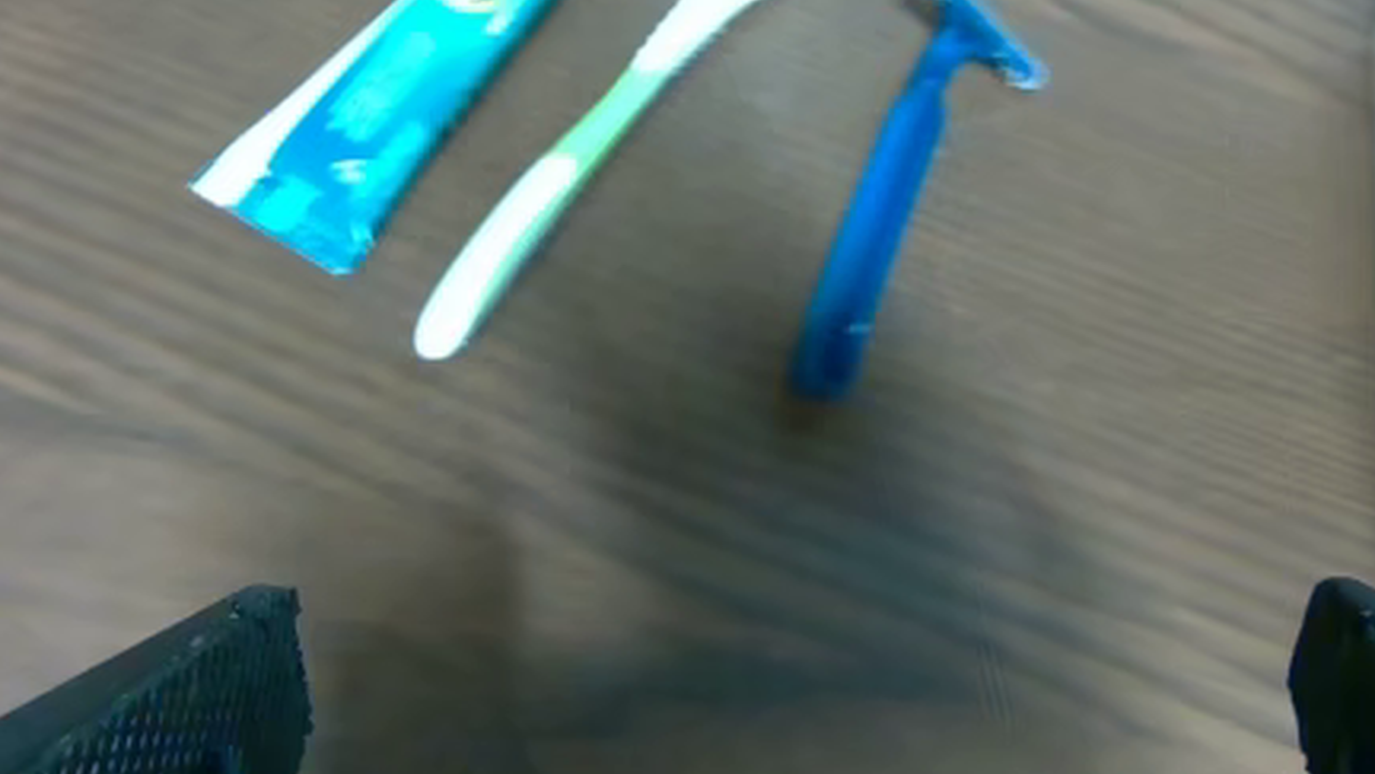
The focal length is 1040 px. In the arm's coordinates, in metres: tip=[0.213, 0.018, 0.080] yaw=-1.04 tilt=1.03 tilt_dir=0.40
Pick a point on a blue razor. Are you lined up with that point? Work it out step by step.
Blue razor: at (975, 39)
Spot straight below the gripper: (648, 762)
Gap right in the image: about 0.071 m
Gap up in the image: about 0.172 m
Image right, in the arm's axes = (cos(yaw), sin(yaw)) = (cos(-1.04), sin(-1.04)) = (0.506, -0.862)
Image up, in the arm's axes = (-sin(yaw), cos(yaw)) = (0.862, 0.506)
Move = gap right * image right + gap up * image up = 0.071 * (0.506, -0.862) + 0.172 * (0.862, 0.506) = (0.184, 0.026) m
New position = tip + move = (0.213, 0.018) + (0.184, 0.026) = (0.397, 0.044) m
Length of the move = sqrt(0.184^2 + 0.026^2) = 0.186 m
Lined up (within 0.02 m)? 0.186 >= 0.02, so no
